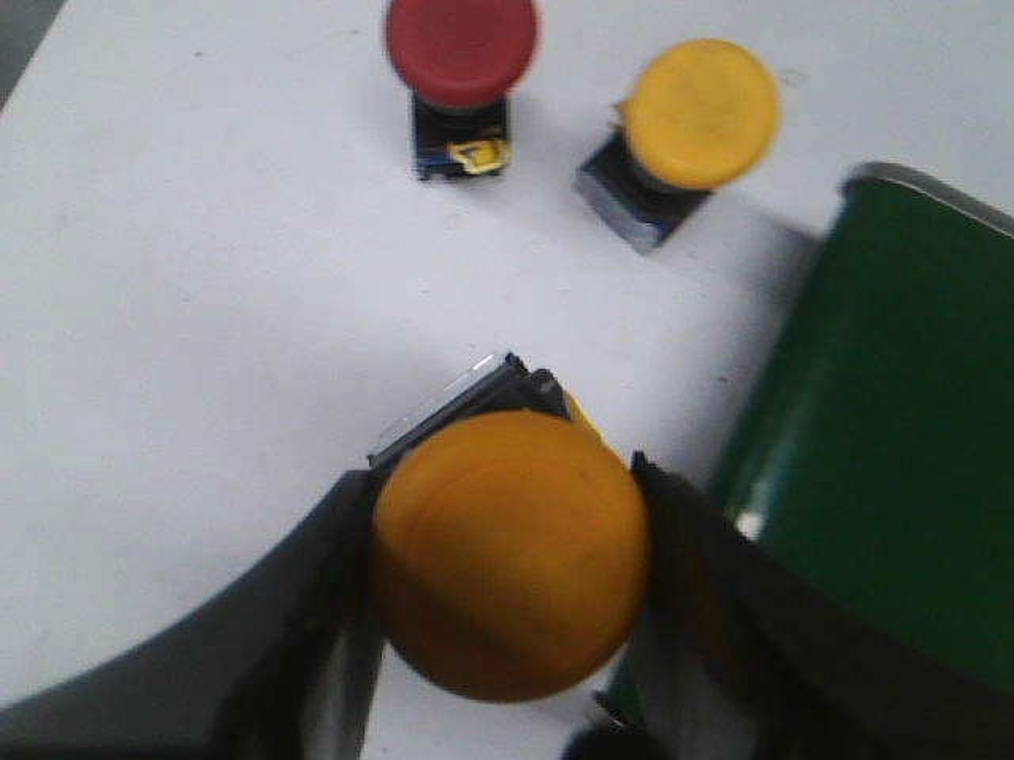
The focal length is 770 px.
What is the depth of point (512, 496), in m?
0.10
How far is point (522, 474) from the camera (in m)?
0.10
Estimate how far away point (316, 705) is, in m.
0.08
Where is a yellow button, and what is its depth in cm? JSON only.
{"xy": [702, 106], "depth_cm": 19.3}
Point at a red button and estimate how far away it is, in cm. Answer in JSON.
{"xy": [460, 51], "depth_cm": 19.0}
